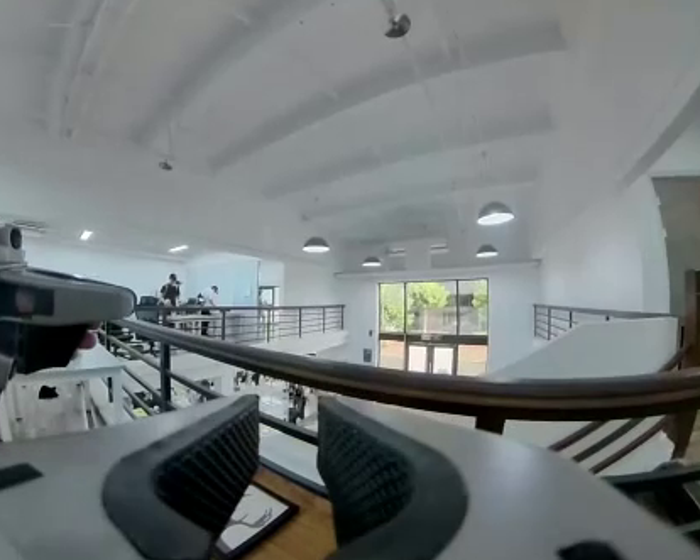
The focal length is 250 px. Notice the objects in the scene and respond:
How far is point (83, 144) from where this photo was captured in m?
2.103

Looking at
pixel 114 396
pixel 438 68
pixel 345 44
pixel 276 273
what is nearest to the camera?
pixel 114 396

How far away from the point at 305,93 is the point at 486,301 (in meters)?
5.976

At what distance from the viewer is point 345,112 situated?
9.973 ft

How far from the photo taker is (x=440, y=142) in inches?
149.23

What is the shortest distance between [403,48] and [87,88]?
3394 mm

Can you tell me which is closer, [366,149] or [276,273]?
[366,149]

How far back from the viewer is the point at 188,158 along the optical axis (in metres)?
3.570

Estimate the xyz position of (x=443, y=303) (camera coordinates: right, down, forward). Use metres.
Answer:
(2.359, 0.594, 6.478)

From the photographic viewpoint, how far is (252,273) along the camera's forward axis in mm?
5449

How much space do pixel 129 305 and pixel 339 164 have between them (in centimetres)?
479.9

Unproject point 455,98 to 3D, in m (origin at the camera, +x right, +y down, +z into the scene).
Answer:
(1.468, -2.275, 2.879)

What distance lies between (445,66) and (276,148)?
266.6cm

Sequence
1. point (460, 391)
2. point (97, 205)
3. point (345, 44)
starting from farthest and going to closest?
point (97, 205) > point (345, 44) > point (460, 391)

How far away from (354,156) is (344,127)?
896 millimetres

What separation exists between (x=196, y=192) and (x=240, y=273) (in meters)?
2.043

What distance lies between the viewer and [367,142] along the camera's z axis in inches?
152.23

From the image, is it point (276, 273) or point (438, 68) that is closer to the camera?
point (438, 68)

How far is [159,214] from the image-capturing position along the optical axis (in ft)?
11.905

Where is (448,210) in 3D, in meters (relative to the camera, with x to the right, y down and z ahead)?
(2.340, -1.574, 5.876)

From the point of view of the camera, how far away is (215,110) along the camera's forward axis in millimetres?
2636

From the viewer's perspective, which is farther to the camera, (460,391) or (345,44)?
(345,44)

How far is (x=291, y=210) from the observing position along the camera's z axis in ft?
18.306
